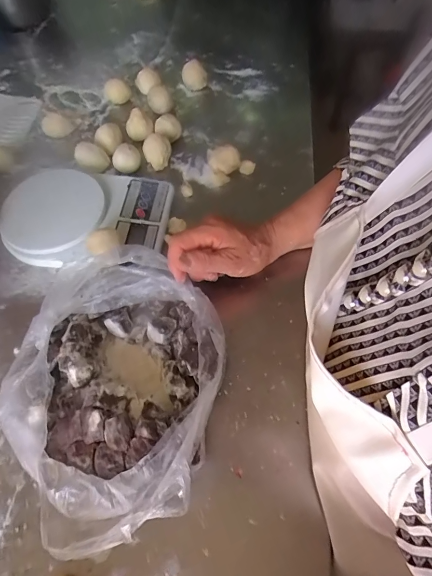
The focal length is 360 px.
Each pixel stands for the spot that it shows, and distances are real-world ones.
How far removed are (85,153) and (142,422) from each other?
0.396 meters

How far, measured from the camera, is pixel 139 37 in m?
0.716

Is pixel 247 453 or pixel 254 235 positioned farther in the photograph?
pixel 254 235

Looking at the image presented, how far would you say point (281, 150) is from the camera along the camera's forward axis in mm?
553

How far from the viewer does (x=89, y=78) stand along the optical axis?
0.676 metres

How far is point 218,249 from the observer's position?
1.277 feet

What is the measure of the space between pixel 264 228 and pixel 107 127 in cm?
30.4

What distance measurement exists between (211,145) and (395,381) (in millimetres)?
464

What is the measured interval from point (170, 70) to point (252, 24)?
0.690 feet

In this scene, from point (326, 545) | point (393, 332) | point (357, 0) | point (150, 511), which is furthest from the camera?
point (357, 0)

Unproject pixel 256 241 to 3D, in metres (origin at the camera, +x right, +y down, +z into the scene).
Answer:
(0.045, -0.051, 0.402)

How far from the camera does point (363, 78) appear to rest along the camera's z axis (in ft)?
4.785

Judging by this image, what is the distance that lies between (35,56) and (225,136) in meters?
0.445

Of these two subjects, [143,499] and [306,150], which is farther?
[306,150]

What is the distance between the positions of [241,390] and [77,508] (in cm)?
18.0

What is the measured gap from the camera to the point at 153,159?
53.9 cm

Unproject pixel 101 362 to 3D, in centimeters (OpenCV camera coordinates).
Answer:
(-12.1, 7.9, 38.3)

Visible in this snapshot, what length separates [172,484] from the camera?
0.277 metres

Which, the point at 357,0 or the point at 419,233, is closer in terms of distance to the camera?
the point at 419,233

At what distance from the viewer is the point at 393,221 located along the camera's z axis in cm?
25.0

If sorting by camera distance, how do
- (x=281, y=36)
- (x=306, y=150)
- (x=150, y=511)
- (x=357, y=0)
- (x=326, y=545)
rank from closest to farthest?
(x=150, y=511)
(x=326, y=545)
(x=306, y=150)
(x=281, y=36)
(x=357, y=0)

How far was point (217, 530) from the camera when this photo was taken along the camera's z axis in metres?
0.322

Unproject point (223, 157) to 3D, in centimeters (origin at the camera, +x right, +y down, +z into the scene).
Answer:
(1.1, -18.9, 52.2)
